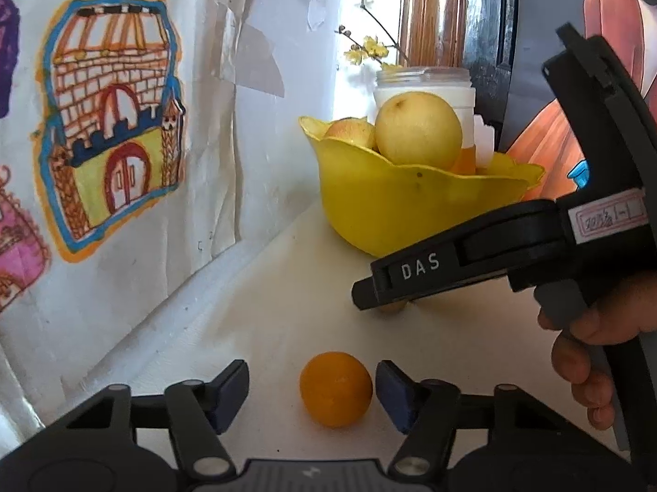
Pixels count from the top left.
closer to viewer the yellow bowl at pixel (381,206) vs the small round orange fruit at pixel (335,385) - The small round orange fruit
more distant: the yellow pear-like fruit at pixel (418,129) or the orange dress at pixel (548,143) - The orange dress
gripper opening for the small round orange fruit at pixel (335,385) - 3 cm
